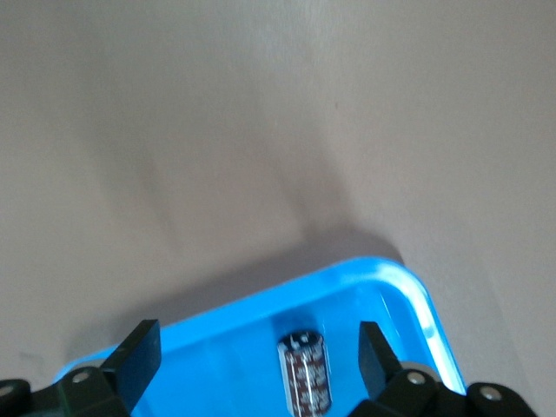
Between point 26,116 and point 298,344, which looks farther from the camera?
point 26,116

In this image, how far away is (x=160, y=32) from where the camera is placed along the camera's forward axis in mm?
218

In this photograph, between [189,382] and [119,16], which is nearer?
[119,16]

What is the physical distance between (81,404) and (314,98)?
0.189 metres

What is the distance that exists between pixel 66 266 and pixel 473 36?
31.3 cm

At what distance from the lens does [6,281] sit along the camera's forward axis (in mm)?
255

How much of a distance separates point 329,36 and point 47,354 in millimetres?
309

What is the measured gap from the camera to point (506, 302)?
0.701 ft

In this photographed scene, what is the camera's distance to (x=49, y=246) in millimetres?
247

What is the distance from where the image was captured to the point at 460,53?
7.82 inches

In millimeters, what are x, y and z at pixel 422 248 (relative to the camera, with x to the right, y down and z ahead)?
(91, 23, 216)

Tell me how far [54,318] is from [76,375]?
0.189 meters

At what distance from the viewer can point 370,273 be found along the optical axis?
18.8 cm

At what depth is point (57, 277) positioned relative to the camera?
0.250 meters

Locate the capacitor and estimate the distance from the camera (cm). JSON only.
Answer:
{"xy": [306, 373], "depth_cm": 20.3}

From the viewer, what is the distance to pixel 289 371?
206mm

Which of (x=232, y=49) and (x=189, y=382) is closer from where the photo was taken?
(x=232, y=49)

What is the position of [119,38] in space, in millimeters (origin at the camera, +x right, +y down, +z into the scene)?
(-107, -115, 222)
